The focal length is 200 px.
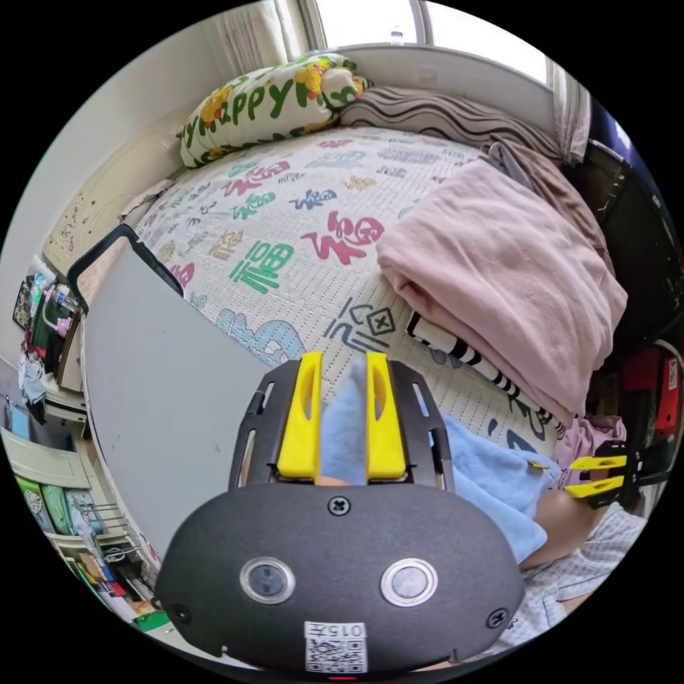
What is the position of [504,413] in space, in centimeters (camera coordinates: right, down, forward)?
(19.1, 7.7, 18.5)

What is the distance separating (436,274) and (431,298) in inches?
1.29

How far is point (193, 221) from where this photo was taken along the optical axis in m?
0.407

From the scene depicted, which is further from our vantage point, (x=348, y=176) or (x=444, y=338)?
(x=348, y=176)

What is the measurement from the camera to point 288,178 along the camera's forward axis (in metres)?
0.385

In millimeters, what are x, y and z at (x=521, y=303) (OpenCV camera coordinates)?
(181, -46, 153)

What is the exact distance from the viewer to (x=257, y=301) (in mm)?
265

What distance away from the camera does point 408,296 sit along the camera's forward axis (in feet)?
0.694

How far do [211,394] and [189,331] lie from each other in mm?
117

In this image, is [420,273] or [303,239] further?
[303,239]

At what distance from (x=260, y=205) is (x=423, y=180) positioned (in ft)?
1.184

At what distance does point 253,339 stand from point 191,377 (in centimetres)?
10.2

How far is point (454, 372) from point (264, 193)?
1.755 ft

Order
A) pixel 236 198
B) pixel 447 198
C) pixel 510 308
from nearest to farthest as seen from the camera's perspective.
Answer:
1. pixel 510 308
2. pixel 447 198
3. pixel 236 198

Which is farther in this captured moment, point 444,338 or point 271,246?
point 271,246

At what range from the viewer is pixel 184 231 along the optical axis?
0.397m

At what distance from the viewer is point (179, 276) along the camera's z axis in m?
0.320

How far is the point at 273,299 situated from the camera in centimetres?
26.2

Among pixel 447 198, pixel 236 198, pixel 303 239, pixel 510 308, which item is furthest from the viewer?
pixel 236 198

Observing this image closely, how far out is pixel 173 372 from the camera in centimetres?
22.7

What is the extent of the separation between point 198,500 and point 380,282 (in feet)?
1.168

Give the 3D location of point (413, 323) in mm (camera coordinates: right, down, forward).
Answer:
(75, -27, 207)

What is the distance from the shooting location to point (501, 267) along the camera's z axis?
0.163 m
